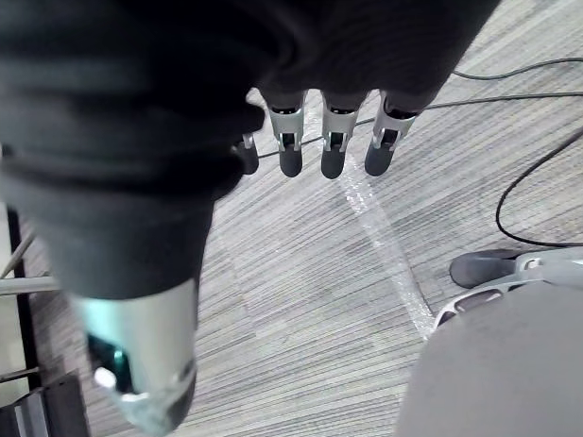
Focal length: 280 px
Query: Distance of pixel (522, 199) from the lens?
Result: approximately 51.9 centimeters
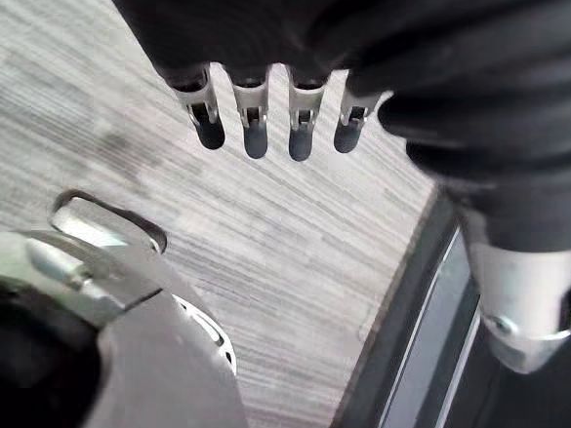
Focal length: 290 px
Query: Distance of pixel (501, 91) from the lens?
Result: approximately 5.5 centimeters
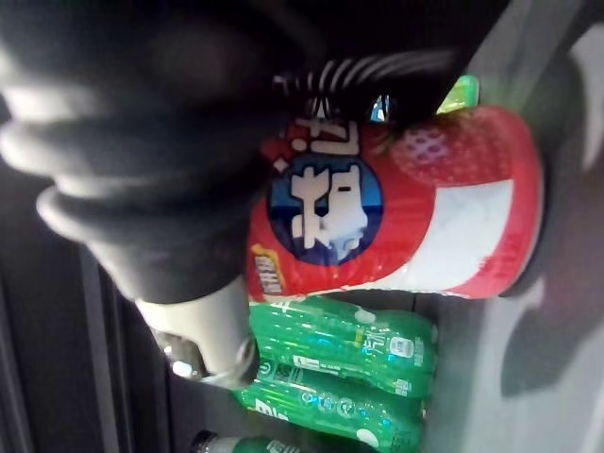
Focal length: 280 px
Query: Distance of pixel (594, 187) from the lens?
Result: approximately 6.6 centimeters
